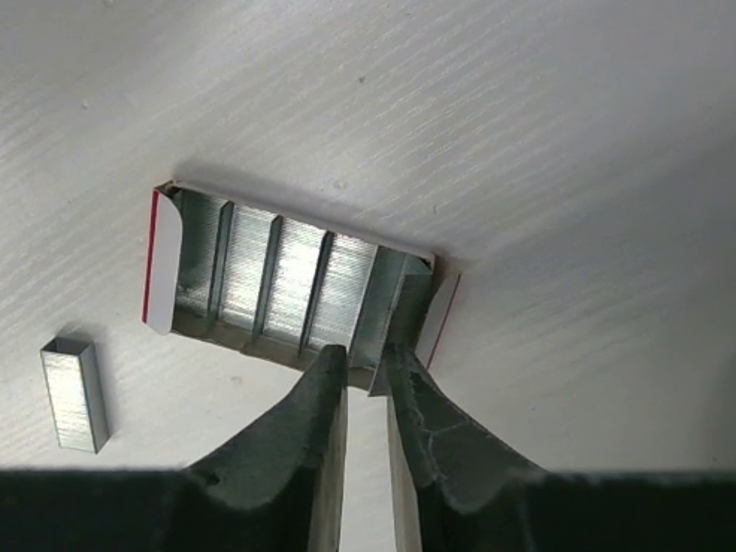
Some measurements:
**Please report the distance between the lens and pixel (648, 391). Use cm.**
16.5 cm.

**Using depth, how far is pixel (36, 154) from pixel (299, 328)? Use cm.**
8.0 cm.

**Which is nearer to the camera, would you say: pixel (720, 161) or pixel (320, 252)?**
Pixel (720, 161).

